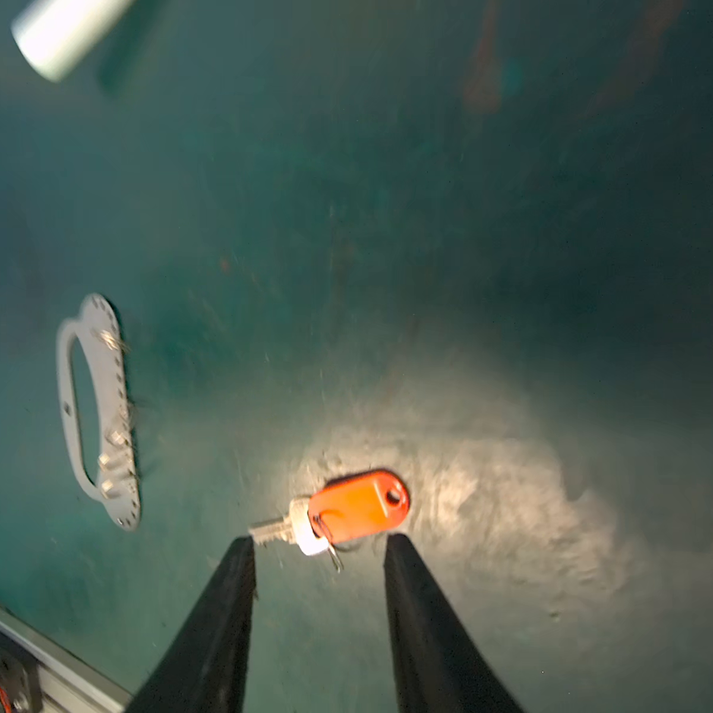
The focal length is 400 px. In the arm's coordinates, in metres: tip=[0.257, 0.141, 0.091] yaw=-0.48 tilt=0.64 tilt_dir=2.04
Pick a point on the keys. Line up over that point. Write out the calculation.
Keys: at (357, 505)
Spot straight below the gripper: (413, 436)
Error right in the picture ~ -0.024 m
Error up in the picture ~ -0.035 m
Picture right, in the arm's axes = (cos(yaw), sin(yaw)) = (cos(-0.48), sin(-0.48)) = (0.887, -0.462)
Picture up, in the arm's axes = (-sin(yaw), cos(yaw)) = (0.462, 0.887)
Move = error right * picture right + error up * picture up = -0.024 * (0.887, -0.462) + (-0.035) * (0.462, 0.887) = (-0.037, -0.020) m
Goal = tip + move = (0.257, 0.141) + (-0.037, -0.020) = (0.220, 0.121) m
Distance to move = sqrt((-0.037)**2 + (-0.020)**2) = 0.042 m
Already lined up (within 0.02 m)? 0.042 >= 0.02, so no
